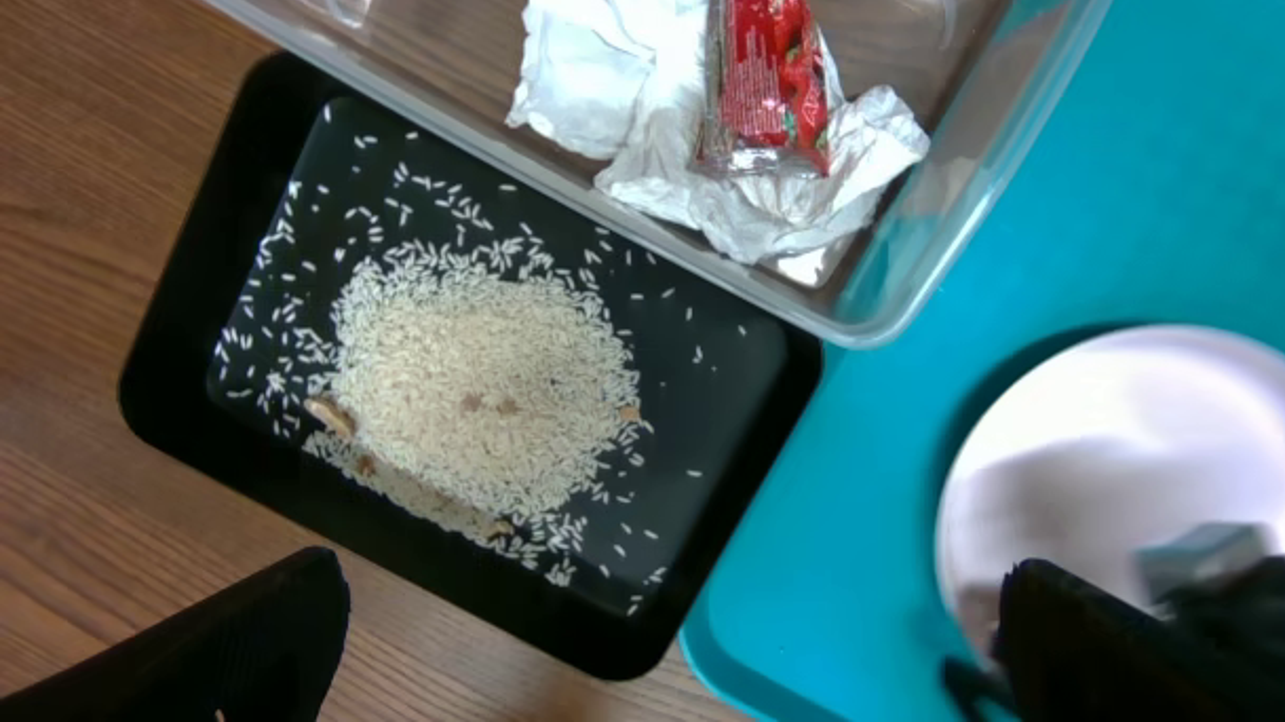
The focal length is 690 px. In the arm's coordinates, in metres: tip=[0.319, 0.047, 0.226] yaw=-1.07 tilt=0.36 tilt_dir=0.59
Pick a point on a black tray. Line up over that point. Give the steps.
Black tray: at (724, 412)
Going straight down, the gripper lands at: (691, 370)
Error right in the image ~ 0.016 m
Error up in the image ~ -0.020 m
Image right, in the arm's axes = (cos(yaw), sin(yaw)) = (cos(-1.07), sin(-1.07)) = (0.480, -0.877)
Image up, in the arm's axes = (-sin(yaw), cos(yaw)) = (0.877, 0.480)
Move = error right * image right + error up * image up = 0.016 * (0.480, -0.877) + (-0.020) * (0.877, 0.480) = (-0.010, -0.024) m
New position = tip + move = (0.319, 0.047) + (-0.010, -0.024) = (0.309, 0.023) m
Length of the move = sqrt((-0.010)**2 + (-0.024)**2) = 0.026 m
Lined up before the move (within 0.02 m)? 0.026 >= 0.02, so no
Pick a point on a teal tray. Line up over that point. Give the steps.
Teal tray: at (1170, 222)
Going straight down, the gripper lands at: (691, 370)
Error right in the image ~ 0.216 m
Error up in the image ~ 0.071 m
Image right, in the arm's axes = (cos(yaw), sin(yaw)) = (cos(-1.07), sin(-1.07)) = (0.480, -0.877)
Image up, in the arm's axes = (-sin(yaw), cos(yaw)) = (0.877, 0.480)
Move = error right * image right + error up * image up = 0.216 * (0.480, -0.877) + 0.071 * (0.877, 0.480) = (0.166, -0.155) m
New position = tip + move = (0.319, 0.047) + (0.166, -0.155) = (0.485, -0.108) m
Length of the move = sqrt(0.166**2 + (-0.155)**2) = 0.227 m
Lined up before the move (within 0.02 m)? 0.227 >= 0.02, so no
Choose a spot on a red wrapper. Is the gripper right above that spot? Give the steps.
Red wrapper: at (766, 112)
Going straight down, the gripper lands at: (691, 370)
Error right in the image ~ 0.028 m
Error up in the image ~ 0.107 m
Image right, in the arm's axes = (cos(yaw), sin(yaw)) = (cos(-1.07), sin(-1.07)) = (0.480, -0.877)
Image up, in the arm's axes = (-sin(yaw), cos(yaw)) = (0.877, 0.480)
Move = error right * image right + error up * image up = 0.028 * (0.480, -0.877) + 0.107 * (0.877, 0.480) = (0.107, 0.027) m
New position = tip + move = (0.319, 0.047) + (0.107, 0.027) = (0.426, 0.074) m
Length of the move = sqrt(0.107**2 + 0.027**2) = 0.110 m
Lined up (within 0.02 m)? 0.110 >= 0.02, so no
